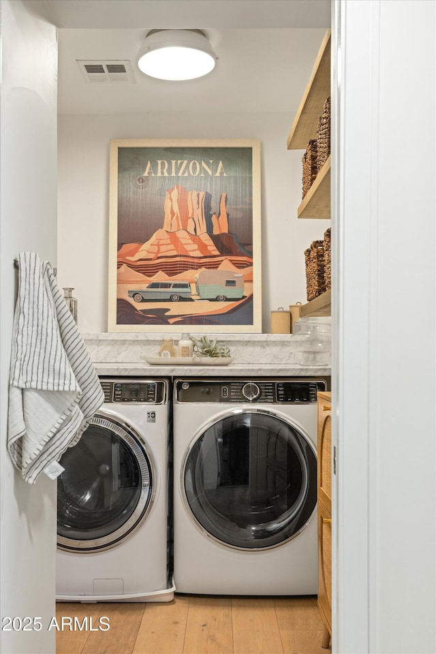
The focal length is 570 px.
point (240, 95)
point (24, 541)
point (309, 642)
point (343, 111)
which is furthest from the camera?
point (240, 95)

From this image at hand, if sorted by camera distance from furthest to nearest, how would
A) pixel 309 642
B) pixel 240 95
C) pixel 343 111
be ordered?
pixel 240 95 > pixel 309 642 > pixel 343 111

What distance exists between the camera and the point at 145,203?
334cm

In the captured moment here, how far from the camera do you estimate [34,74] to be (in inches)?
59.1

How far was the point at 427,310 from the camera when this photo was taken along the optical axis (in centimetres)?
119

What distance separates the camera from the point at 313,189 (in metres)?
2.01

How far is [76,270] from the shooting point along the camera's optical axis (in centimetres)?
336

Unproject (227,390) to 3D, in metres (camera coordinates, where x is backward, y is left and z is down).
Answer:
(-2.50, -0.04, 0.27)

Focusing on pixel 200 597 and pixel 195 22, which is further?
pixel 200 597

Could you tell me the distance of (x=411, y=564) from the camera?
1.17 meters

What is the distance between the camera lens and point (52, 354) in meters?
1.42

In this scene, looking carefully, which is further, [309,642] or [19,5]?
[309,642]

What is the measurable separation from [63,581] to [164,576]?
16.9 inches

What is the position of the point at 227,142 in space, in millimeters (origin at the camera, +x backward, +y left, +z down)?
(-3338, -58, -1073)

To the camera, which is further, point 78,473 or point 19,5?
point 78,473

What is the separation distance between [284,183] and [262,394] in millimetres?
1435

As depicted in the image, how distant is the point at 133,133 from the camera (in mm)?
3396

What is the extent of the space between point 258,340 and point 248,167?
3.32 ft

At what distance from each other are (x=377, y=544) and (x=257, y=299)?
219 cm

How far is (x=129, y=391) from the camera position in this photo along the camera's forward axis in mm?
2473

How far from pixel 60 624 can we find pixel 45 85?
2.00 metres

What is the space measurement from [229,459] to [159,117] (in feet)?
6.82

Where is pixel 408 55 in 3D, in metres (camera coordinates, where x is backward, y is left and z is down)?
(-1.20, -0.40, -0.57)
